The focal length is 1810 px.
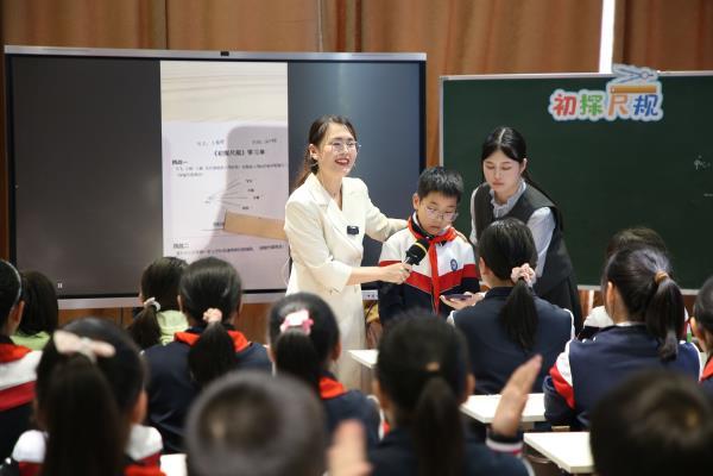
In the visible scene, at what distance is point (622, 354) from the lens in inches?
202

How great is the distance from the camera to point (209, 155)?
8922 mm

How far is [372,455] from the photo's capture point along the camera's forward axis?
3340 mm

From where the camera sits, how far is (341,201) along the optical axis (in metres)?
8.05

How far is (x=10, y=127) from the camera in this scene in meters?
8.38

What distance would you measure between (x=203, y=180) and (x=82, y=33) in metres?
1.36

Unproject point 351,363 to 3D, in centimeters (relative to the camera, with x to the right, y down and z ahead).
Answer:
(-2, 56, 806)

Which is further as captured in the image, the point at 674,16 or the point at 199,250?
the point at 674,16

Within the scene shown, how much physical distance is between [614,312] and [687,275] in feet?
14.1

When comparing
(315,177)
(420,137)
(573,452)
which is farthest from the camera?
(420,137)

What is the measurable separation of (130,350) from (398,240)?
401 cm

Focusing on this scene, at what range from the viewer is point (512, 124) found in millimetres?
9687

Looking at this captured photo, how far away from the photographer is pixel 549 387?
533cm

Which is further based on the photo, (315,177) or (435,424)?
(315,177)

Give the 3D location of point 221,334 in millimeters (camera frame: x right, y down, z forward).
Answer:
(-385, 277, 5176)

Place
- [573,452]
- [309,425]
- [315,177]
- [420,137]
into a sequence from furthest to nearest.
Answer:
[420,137], [315,177], [573,452], [309,425]

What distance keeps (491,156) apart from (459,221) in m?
1.63

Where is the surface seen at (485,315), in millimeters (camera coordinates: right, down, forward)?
(425, 257, 5977)

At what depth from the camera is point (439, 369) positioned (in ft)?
11.8

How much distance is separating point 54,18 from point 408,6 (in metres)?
2.04

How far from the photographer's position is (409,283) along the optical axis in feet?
25.3

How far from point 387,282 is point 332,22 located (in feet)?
10.0

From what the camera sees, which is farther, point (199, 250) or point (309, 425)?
point (199, 250)
